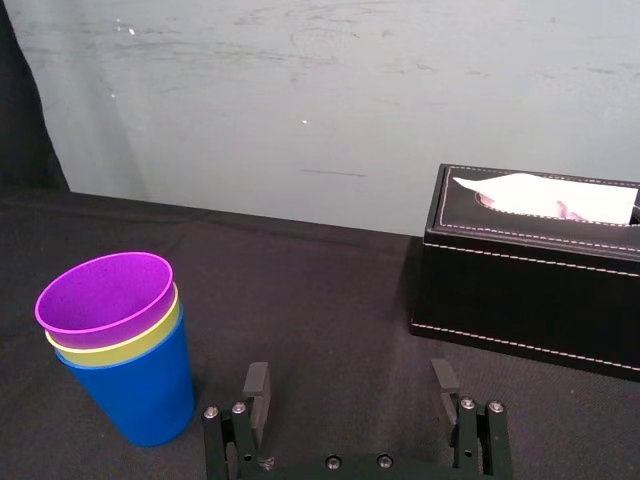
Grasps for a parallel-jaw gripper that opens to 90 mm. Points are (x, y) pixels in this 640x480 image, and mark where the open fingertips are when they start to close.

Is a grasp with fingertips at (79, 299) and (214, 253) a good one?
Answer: No

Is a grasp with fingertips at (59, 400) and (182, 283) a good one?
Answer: Yes

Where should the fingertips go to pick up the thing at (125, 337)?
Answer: [[33, 368], [199, 299]]

